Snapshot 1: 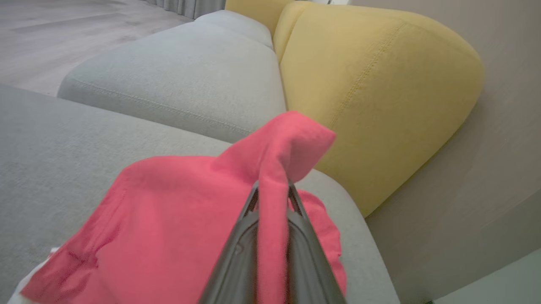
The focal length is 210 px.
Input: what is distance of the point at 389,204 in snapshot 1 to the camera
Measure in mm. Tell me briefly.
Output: It's 614 mm away.
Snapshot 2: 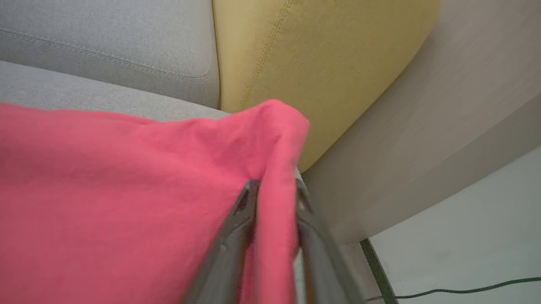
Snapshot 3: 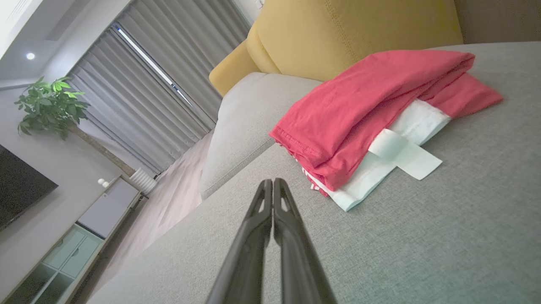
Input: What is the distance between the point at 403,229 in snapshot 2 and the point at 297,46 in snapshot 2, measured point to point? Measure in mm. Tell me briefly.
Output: Around 623 mm, point to point.
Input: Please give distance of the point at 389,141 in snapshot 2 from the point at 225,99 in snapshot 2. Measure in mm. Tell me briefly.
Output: The distance is about 374 mm.
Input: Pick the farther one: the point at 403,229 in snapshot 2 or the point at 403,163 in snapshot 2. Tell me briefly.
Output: Farther: the point at 403,229 in snapshot 2
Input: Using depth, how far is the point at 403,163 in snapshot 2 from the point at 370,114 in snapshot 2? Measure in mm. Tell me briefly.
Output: Straight line: 140 mm.
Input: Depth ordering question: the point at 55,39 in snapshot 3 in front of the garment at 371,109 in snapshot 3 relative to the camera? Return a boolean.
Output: false
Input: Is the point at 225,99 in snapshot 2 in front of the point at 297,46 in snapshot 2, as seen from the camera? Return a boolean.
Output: false
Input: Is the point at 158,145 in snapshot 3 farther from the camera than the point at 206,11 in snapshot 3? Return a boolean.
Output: true
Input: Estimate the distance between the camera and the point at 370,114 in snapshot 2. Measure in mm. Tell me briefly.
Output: Approximately 495 mm.
